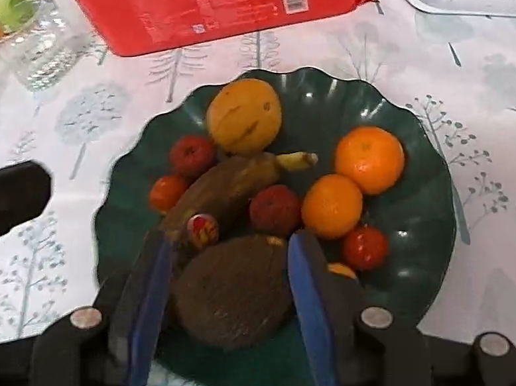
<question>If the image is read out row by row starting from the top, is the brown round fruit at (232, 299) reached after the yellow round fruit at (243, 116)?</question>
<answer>Yes.</answer>
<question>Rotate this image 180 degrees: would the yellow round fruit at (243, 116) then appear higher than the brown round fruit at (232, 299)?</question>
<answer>No.</answer>
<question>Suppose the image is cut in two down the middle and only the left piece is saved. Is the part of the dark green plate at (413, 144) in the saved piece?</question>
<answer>No.</answer>
